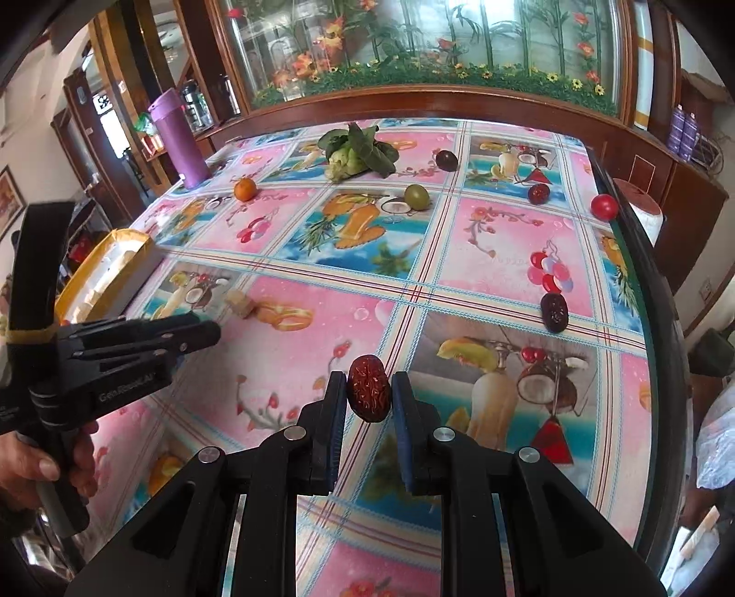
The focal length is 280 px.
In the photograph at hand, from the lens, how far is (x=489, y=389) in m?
0.142

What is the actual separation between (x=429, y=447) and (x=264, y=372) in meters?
0.132

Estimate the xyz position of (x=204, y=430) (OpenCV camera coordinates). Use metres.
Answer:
(-0.107, 0.082, 0.152)

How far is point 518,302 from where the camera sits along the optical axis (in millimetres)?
173

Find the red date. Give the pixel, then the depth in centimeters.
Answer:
(369, 388), 11.2 centimeters

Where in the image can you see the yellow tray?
(110,267)

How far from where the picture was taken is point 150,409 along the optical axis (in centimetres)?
16.6

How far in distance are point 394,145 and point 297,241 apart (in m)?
0.218

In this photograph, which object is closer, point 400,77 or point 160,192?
point 400,77

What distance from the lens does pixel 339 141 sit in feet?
0.967

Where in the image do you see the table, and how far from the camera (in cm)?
(483, 239), 21.7 cm

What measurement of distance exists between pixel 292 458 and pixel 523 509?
6.2cm

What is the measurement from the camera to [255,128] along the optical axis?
120.7cm

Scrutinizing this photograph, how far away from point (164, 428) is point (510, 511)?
0.706 ft

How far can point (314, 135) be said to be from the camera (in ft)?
1.395

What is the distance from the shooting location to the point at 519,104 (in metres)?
0.723

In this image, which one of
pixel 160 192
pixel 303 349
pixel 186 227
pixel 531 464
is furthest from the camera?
pixel 160 192

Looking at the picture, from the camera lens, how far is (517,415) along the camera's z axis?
12.9cm

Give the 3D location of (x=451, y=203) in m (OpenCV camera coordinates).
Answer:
(0.085, -0.101, 0.255)

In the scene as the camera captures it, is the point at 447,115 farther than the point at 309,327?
Yes
